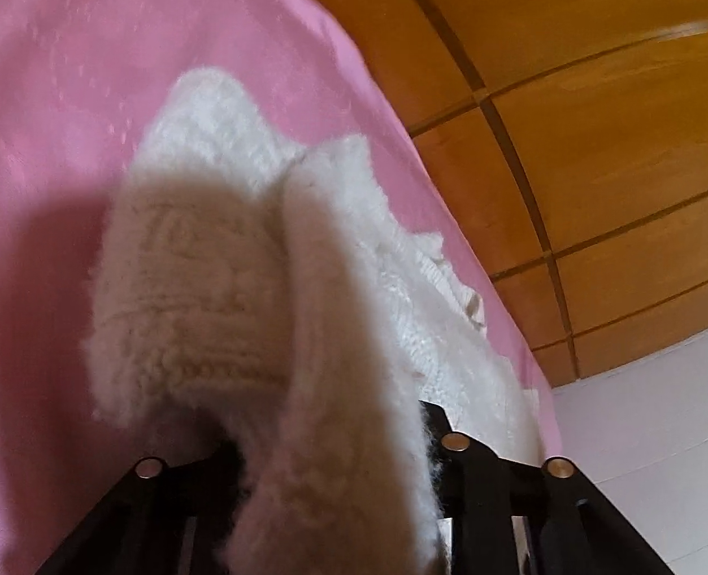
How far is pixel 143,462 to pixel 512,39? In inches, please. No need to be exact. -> 20 in
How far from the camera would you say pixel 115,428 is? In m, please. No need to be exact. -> 0.08 m
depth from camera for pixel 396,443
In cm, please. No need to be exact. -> 7 cm
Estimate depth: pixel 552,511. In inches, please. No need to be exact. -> 2 in
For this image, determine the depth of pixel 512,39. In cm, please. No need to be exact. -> 32 cm
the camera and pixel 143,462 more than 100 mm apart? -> no
